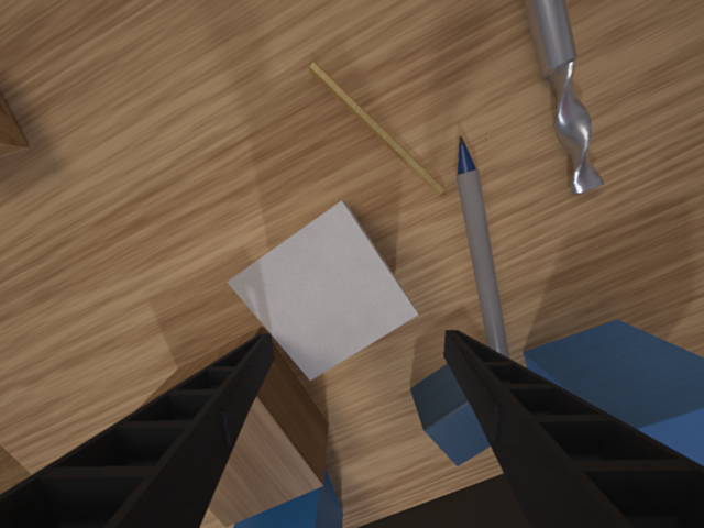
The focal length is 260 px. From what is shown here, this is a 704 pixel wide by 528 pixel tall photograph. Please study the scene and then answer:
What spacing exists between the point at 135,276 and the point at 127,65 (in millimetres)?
97

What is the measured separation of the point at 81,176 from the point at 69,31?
0.059m

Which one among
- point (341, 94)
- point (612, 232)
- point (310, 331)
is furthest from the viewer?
point (612, 232)

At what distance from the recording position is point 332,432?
6.36 inches

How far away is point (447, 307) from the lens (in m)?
0.142

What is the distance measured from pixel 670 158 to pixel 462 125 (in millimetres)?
103

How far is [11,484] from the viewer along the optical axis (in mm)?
1052

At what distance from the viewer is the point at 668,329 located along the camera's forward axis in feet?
0.481

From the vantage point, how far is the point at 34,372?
0.487ft

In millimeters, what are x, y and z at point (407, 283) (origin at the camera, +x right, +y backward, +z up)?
(30, -138, -10)

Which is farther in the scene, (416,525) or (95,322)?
(416,525)

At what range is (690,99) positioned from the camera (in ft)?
0.388

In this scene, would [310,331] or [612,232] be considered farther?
[612,232]

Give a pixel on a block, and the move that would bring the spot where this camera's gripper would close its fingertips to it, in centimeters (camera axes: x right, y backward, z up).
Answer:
(448, 416), offset (4.4, -3.2, -4.4)

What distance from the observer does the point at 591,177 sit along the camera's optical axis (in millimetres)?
117

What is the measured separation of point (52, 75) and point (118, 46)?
33mm

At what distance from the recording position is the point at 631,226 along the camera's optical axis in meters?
0.132

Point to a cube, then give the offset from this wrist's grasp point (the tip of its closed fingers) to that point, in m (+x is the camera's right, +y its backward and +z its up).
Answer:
[325,292], offset (-0.011, 0.003, 0.019)

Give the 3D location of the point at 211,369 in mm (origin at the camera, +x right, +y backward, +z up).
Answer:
(-38, -70, -28)

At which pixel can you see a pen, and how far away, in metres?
[481, 250], 0.124 metres
